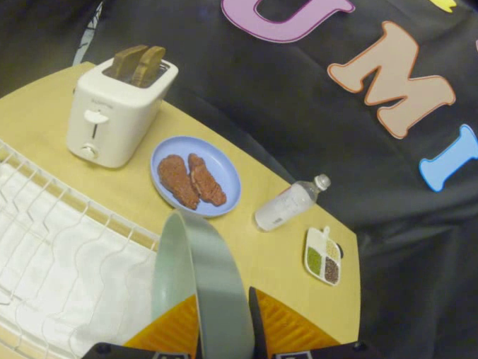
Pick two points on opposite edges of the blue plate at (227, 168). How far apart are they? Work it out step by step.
True span ≈ 19.9 cm
Edges: (151, 156), (241, 194)
Span in the image = √((241 − 151)² + (194 − 156)²) = 98 px
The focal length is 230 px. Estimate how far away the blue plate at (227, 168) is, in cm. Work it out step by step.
Depth = focal length × true span / span in the image = 230 × 19.9 / 98 = 46.7 cm
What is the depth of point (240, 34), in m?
0.449
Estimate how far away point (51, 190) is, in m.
0.273
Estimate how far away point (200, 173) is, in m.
0.459
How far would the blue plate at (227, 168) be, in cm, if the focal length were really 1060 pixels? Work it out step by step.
Depth = focal length × true span / span in the image = 1060 × 19.9 / 98 = 215.2 cm
